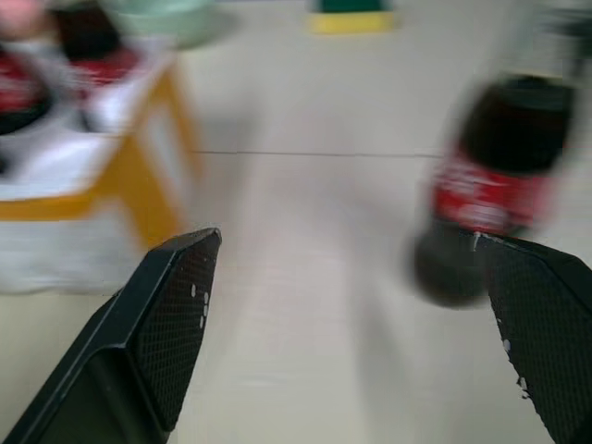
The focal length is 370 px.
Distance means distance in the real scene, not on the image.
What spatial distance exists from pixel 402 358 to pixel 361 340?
0.083ft

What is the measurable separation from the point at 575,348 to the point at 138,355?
0.242 feet

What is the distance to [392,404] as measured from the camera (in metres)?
0.192

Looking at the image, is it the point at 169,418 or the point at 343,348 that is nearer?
the point at 169,418

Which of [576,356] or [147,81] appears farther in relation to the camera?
[147,81]

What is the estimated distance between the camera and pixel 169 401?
67mm

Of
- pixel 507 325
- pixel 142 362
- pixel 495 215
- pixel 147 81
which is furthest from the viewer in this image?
pixel 147 81

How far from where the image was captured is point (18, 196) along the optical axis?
166mm

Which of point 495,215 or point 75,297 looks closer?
point 495,215

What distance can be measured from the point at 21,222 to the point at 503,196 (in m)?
0.223

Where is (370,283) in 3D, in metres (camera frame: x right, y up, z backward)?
(0.053, -0.041, -0.243)

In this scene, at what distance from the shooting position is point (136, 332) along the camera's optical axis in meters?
0.057

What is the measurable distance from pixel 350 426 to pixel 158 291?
0.538 ft

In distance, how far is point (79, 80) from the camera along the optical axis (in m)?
0.220

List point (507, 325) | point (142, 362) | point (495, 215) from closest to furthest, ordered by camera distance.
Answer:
point (142, 362) → point (507, 325) → point (495, 215)

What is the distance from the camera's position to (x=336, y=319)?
0.228 metres

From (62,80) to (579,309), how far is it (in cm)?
26.2

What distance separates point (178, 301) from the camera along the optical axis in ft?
0.232

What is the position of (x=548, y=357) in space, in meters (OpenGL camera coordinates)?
(0.050, -0.026, -0.069)

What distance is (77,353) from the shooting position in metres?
0.055

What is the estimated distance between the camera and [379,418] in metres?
0.188

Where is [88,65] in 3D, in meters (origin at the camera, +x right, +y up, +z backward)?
(-0.126, 0.097, -0.223)

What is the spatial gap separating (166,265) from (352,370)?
16.7 centimetres
